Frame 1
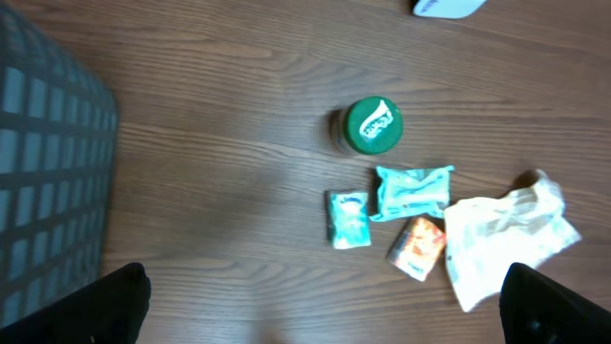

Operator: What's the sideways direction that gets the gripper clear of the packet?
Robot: Left.
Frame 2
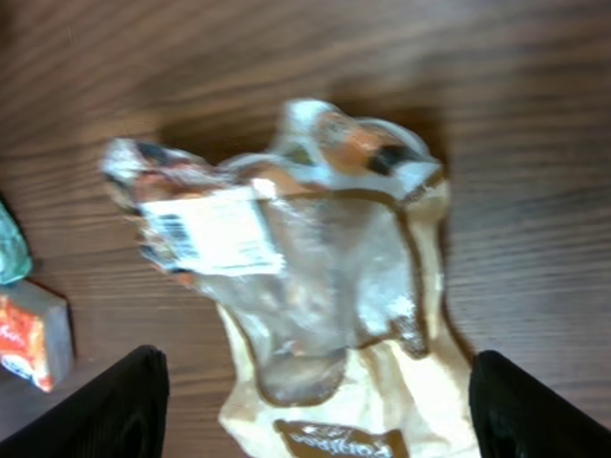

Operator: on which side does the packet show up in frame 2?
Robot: Left.
